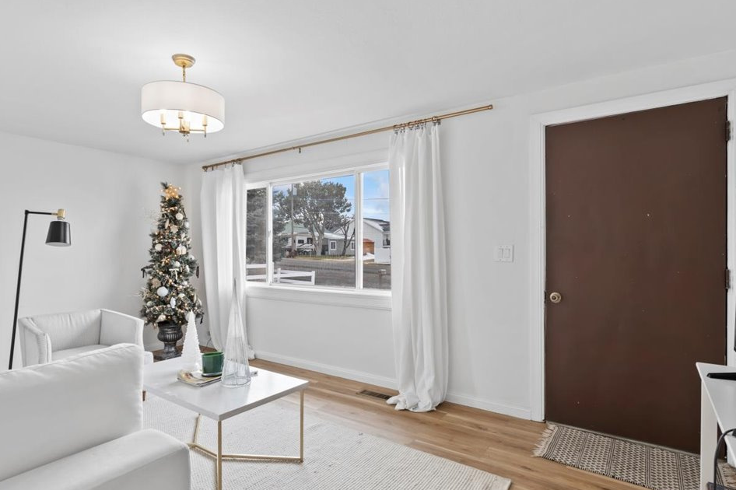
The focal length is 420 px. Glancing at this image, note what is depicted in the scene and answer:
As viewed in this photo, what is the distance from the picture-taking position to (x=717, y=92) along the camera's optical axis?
262 centimetres

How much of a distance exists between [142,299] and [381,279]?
2.92m

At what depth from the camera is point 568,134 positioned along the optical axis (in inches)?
122

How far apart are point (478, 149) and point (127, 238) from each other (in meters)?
4.19

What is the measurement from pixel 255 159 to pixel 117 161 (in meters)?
1.69

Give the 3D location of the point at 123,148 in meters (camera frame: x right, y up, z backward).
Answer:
(-2.86, 1.12, -4.63)

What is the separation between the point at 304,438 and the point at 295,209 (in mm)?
2546

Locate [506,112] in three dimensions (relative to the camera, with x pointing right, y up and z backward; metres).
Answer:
(1.05, 1.02, -3.29)

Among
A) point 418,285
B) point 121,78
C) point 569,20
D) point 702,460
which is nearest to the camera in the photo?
point 702,460

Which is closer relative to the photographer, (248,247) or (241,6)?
(241,6)

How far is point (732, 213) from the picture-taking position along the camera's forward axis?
2593 mm

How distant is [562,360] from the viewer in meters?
3.11

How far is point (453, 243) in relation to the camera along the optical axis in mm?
3508

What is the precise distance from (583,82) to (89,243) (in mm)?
5037

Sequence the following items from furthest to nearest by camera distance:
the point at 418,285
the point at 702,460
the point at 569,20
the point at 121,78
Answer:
the point at 418,285 → the point at 121,78 → the point at 569,20 → the point at 702,460

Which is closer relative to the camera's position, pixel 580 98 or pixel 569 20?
pixel 569 20

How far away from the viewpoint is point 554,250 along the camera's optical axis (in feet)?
10.3

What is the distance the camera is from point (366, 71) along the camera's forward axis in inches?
108

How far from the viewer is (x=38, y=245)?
409 centimetres

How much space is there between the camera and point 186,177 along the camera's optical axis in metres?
5.60

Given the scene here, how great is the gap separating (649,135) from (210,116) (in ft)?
9.07

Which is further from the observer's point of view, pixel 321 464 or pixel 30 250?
pixel 30 250

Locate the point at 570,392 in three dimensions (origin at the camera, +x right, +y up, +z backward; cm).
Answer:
(143, -105, -309)
